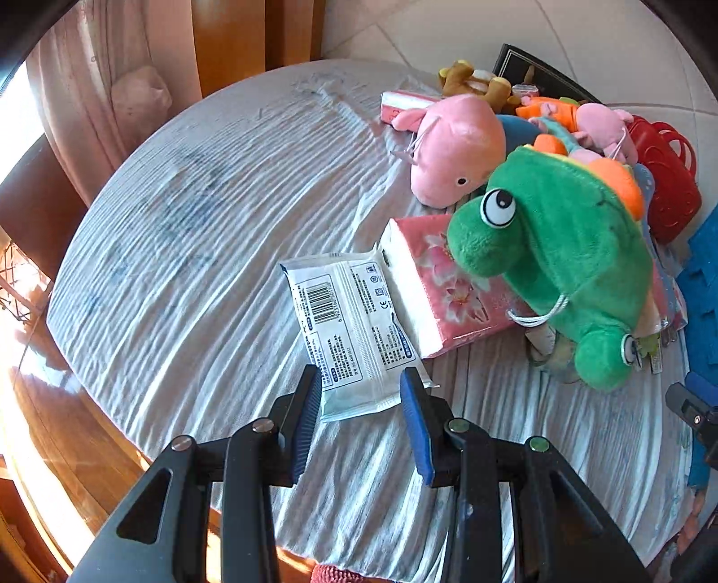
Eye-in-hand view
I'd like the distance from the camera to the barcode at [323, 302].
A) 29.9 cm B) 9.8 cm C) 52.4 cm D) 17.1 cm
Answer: D
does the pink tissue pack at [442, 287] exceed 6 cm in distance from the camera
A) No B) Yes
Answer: B
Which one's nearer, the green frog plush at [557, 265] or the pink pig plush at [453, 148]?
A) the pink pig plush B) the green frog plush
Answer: B
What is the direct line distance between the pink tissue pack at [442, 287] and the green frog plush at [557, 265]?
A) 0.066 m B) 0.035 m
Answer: A
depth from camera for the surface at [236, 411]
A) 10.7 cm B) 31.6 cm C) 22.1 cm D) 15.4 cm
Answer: D
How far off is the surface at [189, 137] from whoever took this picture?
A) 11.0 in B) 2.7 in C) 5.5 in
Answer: A
